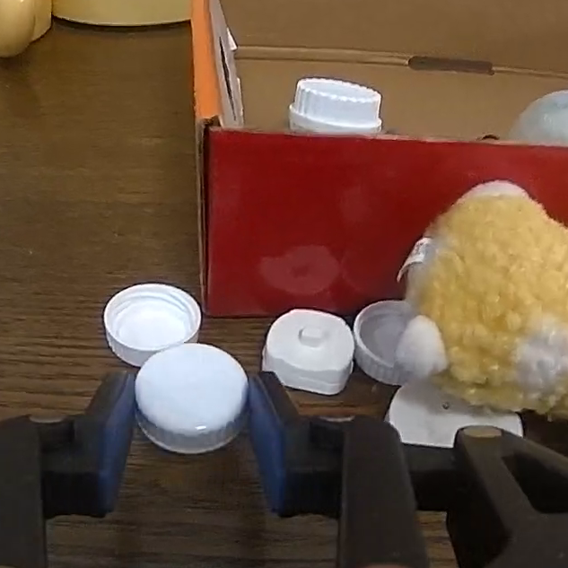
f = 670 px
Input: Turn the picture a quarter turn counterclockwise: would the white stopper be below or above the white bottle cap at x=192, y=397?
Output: Above.
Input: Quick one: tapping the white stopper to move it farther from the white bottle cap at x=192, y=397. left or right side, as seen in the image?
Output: Left.
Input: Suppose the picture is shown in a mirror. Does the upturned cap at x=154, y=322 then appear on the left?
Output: No.
